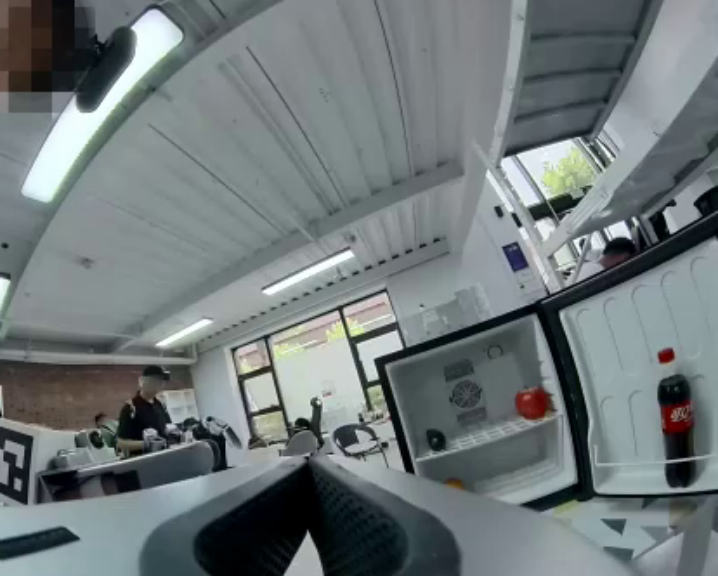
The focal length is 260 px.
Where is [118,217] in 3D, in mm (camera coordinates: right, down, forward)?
(-1905, -655, 1589)

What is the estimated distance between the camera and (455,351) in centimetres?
77.4

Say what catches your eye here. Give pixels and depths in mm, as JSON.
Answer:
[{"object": "fridge", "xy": [484, 399], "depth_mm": 715}]

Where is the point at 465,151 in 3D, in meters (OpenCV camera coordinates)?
(1.006, -1.260, 2.333)

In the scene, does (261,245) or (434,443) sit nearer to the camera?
(434,443)

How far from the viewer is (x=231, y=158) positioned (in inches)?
66.63

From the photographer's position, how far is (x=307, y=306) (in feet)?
14.348

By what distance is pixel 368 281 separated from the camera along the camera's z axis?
14.363ft

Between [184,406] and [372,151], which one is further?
[184,406]

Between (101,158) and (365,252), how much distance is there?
3.268 metres

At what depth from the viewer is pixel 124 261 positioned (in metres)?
2.016

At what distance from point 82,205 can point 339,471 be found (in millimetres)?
2477

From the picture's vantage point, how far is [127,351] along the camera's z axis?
3265 millimetres

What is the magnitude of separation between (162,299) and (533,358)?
3.808 metres

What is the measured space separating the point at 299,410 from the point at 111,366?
3433 mm

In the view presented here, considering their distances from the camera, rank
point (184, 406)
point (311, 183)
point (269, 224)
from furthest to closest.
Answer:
point (184, 406) > point (269, 224) > point (311, 183)

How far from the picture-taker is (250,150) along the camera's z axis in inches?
66.99

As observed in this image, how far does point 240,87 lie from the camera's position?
1275 millimetres
